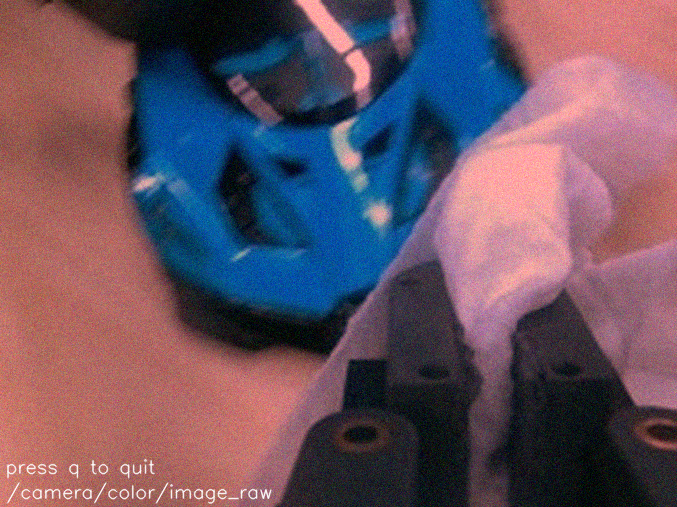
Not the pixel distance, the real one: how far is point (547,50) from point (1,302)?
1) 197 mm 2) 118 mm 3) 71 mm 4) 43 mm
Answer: 2
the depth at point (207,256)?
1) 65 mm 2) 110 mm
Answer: 2
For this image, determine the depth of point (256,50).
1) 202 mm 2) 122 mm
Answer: 2
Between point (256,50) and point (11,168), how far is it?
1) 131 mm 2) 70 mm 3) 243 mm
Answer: 2
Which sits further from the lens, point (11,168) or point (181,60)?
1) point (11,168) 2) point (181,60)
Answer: 1
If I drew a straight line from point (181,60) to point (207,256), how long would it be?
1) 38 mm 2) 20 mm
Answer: 1
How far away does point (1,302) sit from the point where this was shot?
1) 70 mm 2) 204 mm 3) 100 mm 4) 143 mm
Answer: 4
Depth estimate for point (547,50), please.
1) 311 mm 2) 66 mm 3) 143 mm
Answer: 3
